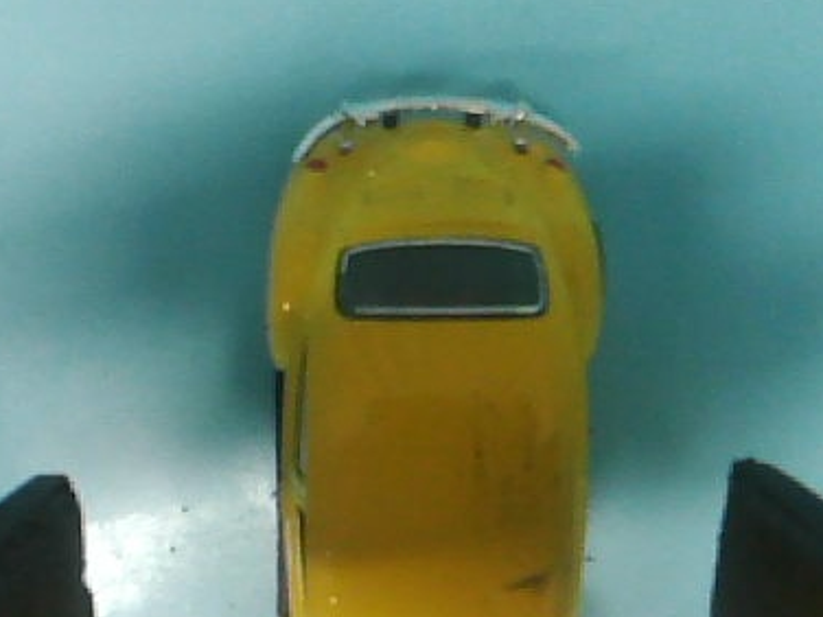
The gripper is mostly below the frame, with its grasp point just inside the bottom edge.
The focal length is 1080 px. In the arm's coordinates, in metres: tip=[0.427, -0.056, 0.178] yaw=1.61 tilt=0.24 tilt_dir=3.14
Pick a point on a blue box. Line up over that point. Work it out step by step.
Blue box: at (25, 77)
Where the gripper would land: (392, 578)
Error right in the picture ≈ -0.053 m
Error up in the picture ≈ 0.057 m
Picture right, in the arm's axes = (cos(yaw), sin(yaw)) = (cos(1.61), sin(1.61)) = (-0.039, 0.999)
Picture up, in the arm's axes = (-sin(yaw), cos(yaw)) = (-0.999, -0.039)
Move = error right × picture right + error up × picture up = -0.053 × (-0.039, 0.999) + 0.057 × (-0.999, -0.039) = (-0.055, -0.055) m
Target = tip + move = (0.427, -0.056) + (-0.055, -0.055) = (0.372, -0.111) m
Length of the move = √((-0.055)² + (-0.055)²) = 0.078 m
Lined up before the move (within 0.02 m)? 0.078 ≥ 0.02, so no
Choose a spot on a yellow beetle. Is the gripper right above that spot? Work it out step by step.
Yellow beetle: at (430, 493)
Where the gripper would land: (392, 578)
Error right in the picture ≈ 0.004 m
Error up in the picture ≈ 0.010 m
Picture right, in the arm's axes = (cos(yaw), sin(yaw)) = (cos(1.61), sin(1.61)) = (-0.039, 0.999)
Picture up, in the arm's axes = (-sin(yaw), cos(yaw)) = (-0.999, -0.039)
Move = error right × picture right + error up × picture up = 0.004 × (-0.039, 0.999) + 0.010 × (-0.999, -0.039) = (-0.010, 0.004) m
Target = tip + move = (0.427, -0.056) + (-0.010, 0.004) = (0.417, -0.052) m
Length of the move = √((-0.010)² + 0.004²) = 0.011 m
Lined up (within 0.02 m)? 0.011 < 0.02, so yes
